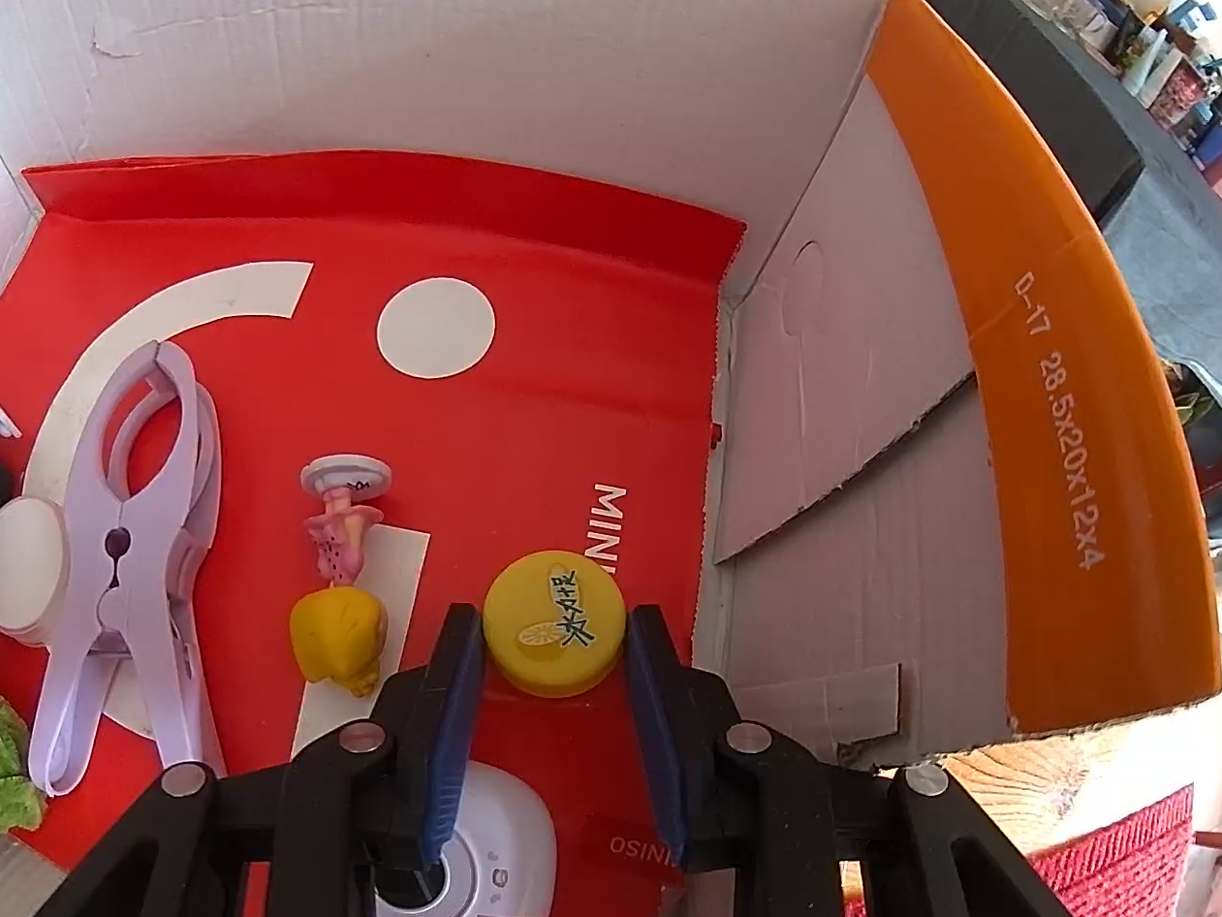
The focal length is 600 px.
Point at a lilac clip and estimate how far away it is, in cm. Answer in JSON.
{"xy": [134, 532], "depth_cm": 10.8}
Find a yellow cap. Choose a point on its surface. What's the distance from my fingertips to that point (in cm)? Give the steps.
Where the fingertips would meet: pixel (554, 637), depth ≈ 12.9 cm
Yellow cap: pixel (552, 621), depth ≈ 11.5 cm
Forward = object depth − fingertip depth = 11.5 − 12.9 = -1.4 cm
Right of the fingertips ≈ -0.1 cm
Down from the fingertips ≈ -0.7 cm
Distance = √(forward² + right² + down²) = √((-1.4)² + (-0.1)² + (-0.7)²) = 1.6 cm
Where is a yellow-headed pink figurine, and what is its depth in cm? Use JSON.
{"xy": [342, 571], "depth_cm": 11.8}
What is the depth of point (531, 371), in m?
0.153
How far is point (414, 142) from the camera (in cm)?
14.0
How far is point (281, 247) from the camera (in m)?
0.161
